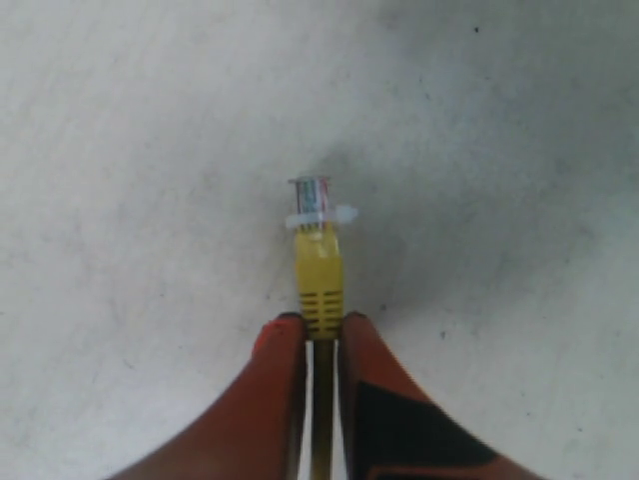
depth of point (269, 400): 8 centimeters
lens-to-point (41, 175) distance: 14 centimeters
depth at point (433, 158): 14 centimeters
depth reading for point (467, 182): 14 centimeters
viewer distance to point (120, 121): 14 centimeters
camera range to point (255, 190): 14 centimeters
